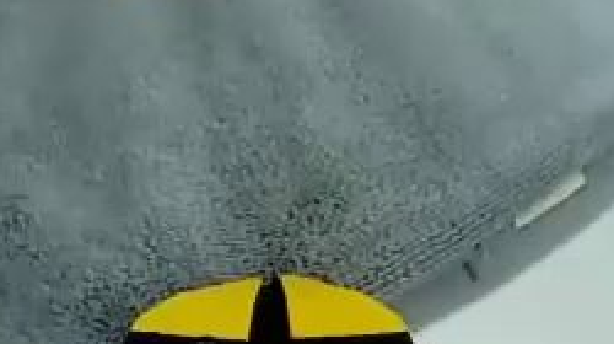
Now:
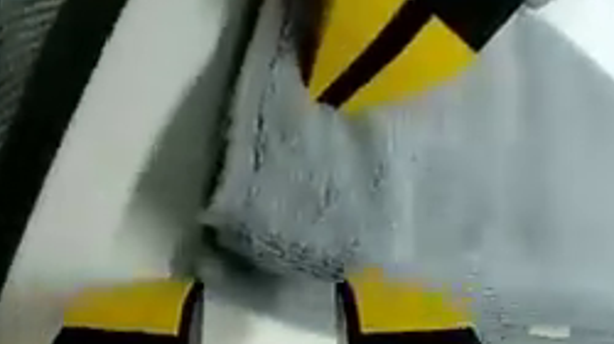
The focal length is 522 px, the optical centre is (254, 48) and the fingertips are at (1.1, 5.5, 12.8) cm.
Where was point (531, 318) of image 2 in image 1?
[517, 206]
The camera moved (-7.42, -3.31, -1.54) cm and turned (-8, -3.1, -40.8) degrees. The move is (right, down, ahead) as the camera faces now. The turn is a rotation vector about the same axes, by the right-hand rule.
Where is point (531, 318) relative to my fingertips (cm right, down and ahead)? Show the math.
In image 1: (517, 206)
Lens distortion: too large to triangulate
Depth by eye ≈ 16.2 cm
Right of the camera ≈ 10.8 cm
Down from the camera ≈ 10.5 cm
Offset = (right, down, depth) - fingertips = (10.8, 10.5, 16.2) - (1.1, 5.5, 12.8) = (9.7, 5.0, 3.4) cm
Between the fingers? no
